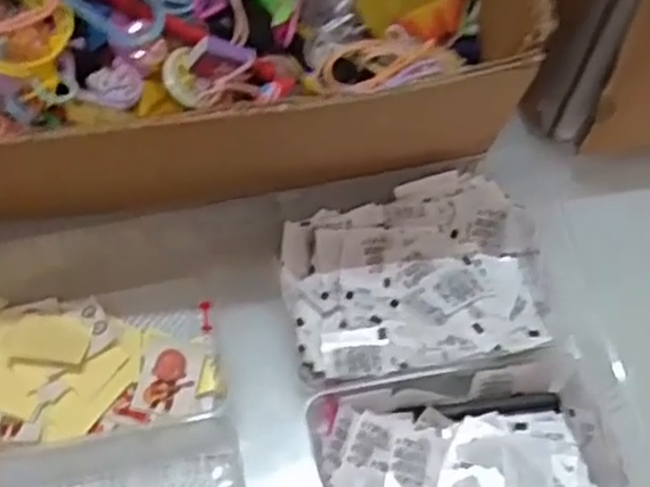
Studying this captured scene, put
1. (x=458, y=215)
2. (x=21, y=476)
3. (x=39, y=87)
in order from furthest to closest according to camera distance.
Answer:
(x=458, y=215) → (x=21, y=476) → (x=39, y=87)

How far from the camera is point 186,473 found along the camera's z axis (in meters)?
0.387

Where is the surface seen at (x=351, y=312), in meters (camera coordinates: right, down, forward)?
(0.013, 0.034, 0.390)

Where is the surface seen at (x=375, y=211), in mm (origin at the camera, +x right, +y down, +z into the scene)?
(26, -17, 415)

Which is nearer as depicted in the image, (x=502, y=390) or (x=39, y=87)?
(x=39, y=87)

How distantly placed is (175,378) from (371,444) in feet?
0.343

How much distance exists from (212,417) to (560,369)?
0.562 ft

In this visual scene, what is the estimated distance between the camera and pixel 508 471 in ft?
1.208

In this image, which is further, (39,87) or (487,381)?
(487,381)

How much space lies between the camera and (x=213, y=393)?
39.7cm

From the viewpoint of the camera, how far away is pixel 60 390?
38.9 cm

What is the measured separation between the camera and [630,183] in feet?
1.474

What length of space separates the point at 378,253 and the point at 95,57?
0.556 feet

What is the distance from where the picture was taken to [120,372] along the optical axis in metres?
0.398

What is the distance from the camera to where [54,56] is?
1.028ft

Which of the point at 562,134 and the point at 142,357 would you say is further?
the point at 562,134

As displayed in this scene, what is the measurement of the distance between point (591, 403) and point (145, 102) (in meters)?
0.244

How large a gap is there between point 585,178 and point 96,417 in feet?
0.978

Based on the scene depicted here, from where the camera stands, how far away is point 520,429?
383mm

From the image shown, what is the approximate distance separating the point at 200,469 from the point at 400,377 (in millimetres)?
109

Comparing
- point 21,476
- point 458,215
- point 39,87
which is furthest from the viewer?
point 458,215

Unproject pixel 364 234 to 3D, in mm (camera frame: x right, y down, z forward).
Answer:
(21, -4, 417)

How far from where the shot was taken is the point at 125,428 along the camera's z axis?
38.2 centimetres
